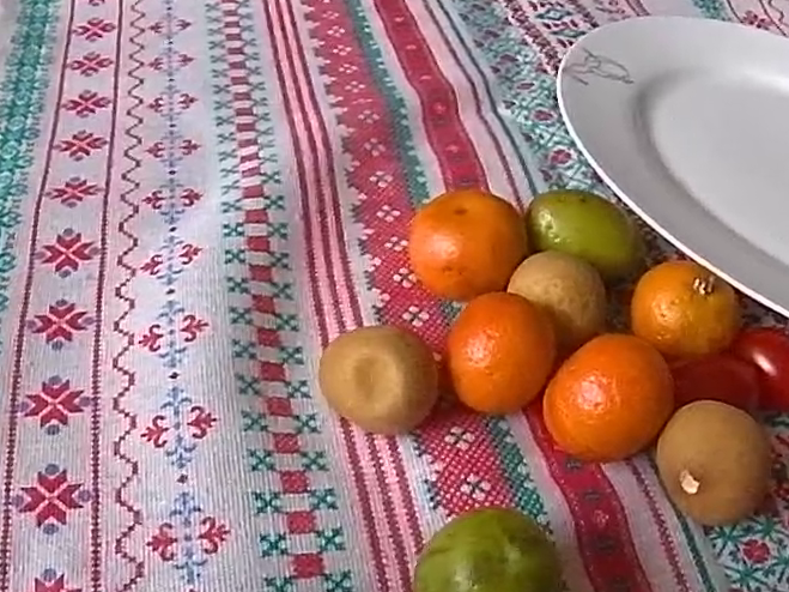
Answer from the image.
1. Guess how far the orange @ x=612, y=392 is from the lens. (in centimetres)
I'd estimate 19.7 cm.
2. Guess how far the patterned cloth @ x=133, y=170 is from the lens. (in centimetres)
I'd estimate 28.0 cm.
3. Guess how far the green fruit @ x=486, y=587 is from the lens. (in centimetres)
I'd estimate 16.3 cm.
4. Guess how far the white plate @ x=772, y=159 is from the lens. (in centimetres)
I'd estimate 29.7 cm.
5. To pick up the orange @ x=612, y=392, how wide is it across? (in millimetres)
Roughly 28 mm.
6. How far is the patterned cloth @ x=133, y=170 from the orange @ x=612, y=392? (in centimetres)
Estimated: 17.2 cm.
